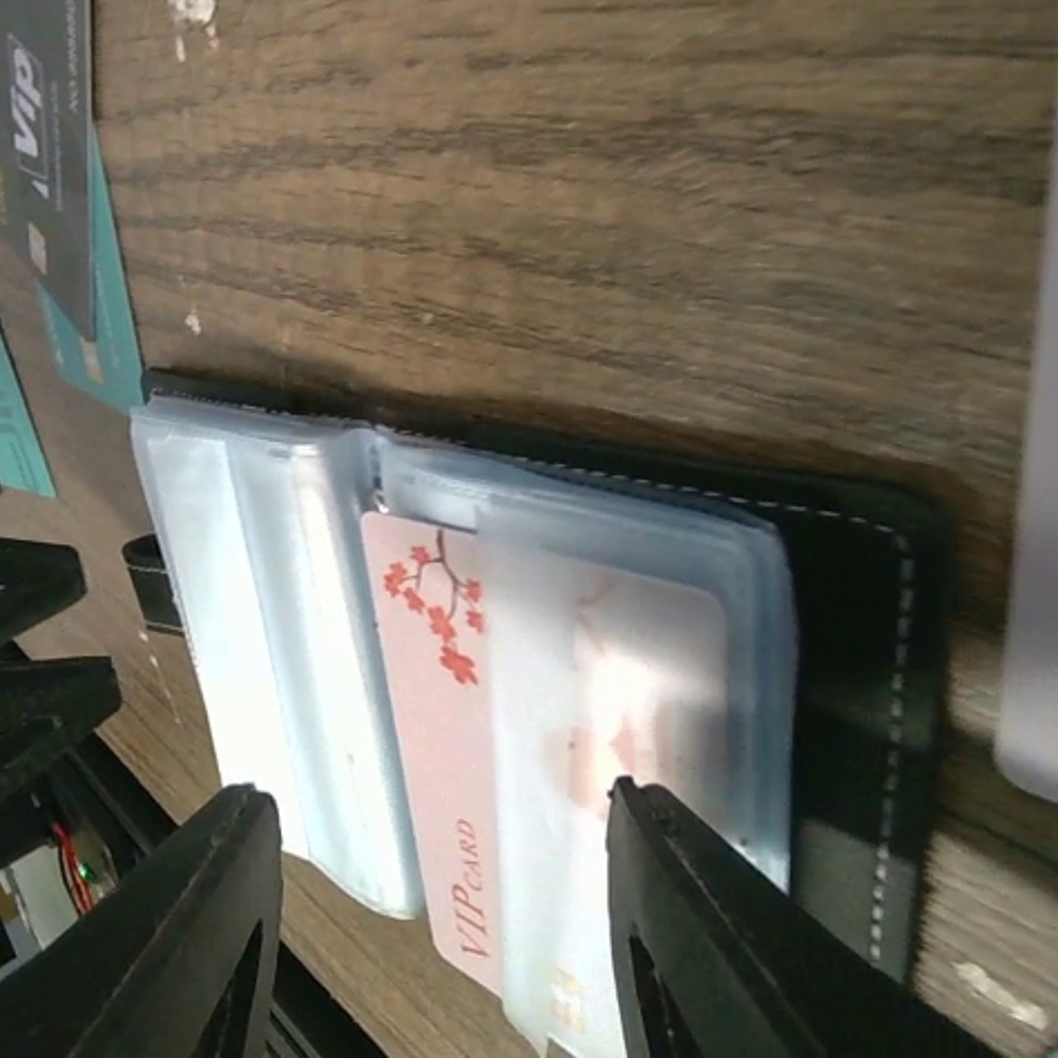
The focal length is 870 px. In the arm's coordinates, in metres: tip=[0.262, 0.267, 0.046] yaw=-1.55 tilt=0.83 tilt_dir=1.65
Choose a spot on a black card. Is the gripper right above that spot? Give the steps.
Black card: at (27, 32)
Spot straight below the gripper: (577, 741)
Gap right in the image ≈ -0.154 m
Gap up in the image ≈ 0.083 m
Image right, in the arm's axes = (cos(yaw), sin(yaw)) = (cos(-1.55), sin(-1.55)) = (0.021, -1.000)
Image up, in the arm's axes = (-sin(yaw), cos(yaw)) = (1.000, 0.021)
Move = gap right × image right + gap up × image up = -0.154 × (0.021, -1.000) + 0.083 × (1.000, 0.021) = (0.080, 0.156) m
New position = tip + move = (0.262, 0.267) + (0.080, 0.156) = (0.342, 0.423) m
Distance to move = √(0.080² + 0.156²) = 0.175 m
Lined up (within 0.02 m)? 0.175 ≥ 0.02, so no
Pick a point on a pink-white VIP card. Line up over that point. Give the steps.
Pink-white VIP card: at (425, 579)
Spot straight below the gripper: (577, 741)
Gap right in the image ≈ -0.027 m
Gap up in the image ≈ 0.013 m
Image right, in the arm's axes = (cos(yaw), sin(yaw)) = (cos(-1.55), sin(-1.55)) = (0.021, -1.000)
Image up, in the arm's axes = (-sin(yaw), cos(yaw)) = (1.000, 0.021)
Move = gap right × image right + gap up × image up = -0.027 × (0.021, -1.000) + 0.013 × (1.000, 0.021) = (0.012, 0.027) m
New position = tip + move = (0.262, 0.267) + (0.012, 0.027) = (0.274, 0.294) m
Distance to move = √(0.012² + 0.027²) = 0.030 m
Already lined up (within 0.02 m)? 0.030 ≥ 0.02, so no
